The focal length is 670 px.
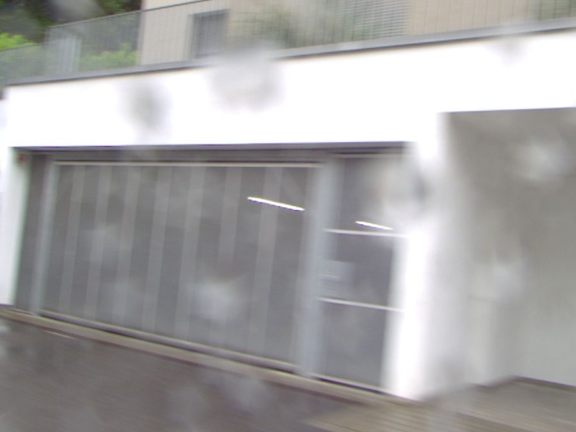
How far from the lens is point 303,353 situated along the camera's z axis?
22.8ft

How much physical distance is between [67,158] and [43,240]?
1227 millimetres

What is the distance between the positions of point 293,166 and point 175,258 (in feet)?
6.07

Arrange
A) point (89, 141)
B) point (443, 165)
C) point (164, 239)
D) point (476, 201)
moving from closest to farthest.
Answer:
point (443, 165)
point (476, 201)
point (164, 239)
point (89, 141)

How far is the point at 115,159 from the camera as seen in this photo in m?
9.28

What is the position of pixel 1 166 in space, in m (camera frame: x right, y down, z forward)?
(-4.27, -0.70, 10.35)

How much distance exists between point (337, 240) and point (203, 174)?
2.11 m

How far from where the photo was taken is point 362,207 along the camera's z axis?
6710mm

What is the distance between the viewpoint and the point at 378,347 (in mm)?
6437

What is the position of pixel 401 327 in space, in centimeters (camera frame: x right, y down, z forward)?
(105, 98, 601)

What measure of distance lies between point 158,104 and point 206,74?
0.83 metres

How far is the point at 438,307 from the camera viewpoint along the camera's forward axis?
6159 mm

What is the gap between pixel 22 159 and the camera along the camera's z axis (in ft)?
33.7

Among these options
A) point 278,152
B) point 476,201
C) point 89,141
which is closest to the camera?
point 476,201

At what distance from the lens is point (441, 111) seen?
6028mm

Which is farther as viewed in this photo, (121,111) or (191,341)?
(121,111)

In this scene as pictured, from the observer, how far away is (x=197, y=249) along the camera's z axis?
8.08m

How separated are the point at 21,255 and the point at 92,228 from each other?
1.72 metres

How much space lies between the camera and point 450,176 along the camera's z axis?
20.5ft

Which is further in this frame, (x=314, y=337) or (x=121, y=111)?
(x=121, y=111)

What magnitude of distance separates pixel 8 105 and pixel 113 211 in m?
2.71

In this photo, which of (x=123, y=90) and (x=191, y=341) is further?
(x=123, y=90)

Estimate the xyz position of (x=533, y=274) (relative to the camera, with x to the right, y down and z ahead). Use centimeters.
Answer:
(302, 68, 797)
